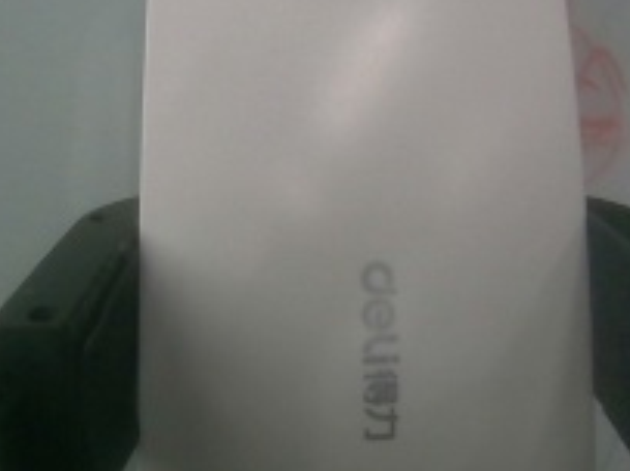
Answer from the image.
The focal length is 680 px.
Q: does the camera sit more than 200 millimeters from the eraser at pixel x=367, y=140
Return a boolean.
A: false
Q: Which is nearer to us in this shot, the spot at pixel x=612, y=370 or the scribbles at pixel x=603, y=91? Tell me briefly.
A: The spot at pixel x=612, y=370 is closest.
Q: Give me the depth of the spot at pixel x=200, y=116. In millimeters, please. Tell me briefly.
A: The spot at pixel x=200, y=116 sits about 85 millimeters away.
